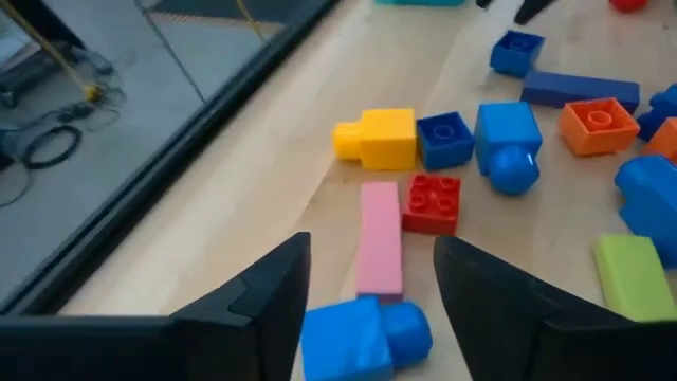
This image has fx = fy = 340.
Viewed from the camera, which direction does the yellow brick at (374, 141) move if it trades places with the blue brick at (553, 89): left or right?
Right.
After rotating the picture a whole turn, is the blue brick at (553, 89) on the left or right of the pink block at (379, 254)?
Right.
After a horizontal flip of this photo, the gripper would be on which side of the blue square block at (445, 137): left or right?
Right.
